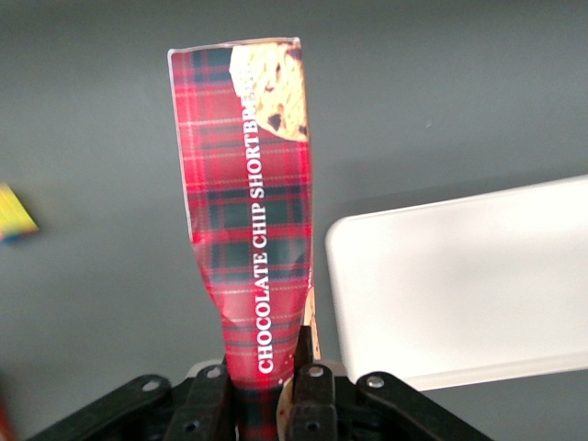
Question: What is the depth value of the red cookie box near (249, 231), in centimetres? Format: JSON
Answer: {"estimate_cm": 10.6}

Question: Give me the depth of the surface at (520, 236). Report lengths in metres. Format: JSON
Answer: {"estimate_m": 0.456}

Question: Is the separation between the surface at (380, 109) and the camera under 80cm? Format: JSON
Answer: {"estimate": true}

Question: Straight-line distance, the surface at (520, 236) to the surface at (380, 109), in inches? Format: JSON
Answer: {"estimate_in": 9.6}

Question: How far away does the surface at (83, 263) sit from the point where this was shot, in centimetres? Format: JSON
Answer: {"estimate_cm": 48.7}

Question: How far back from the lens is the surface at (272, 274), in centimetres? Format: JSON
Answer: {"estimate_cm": 10.8}

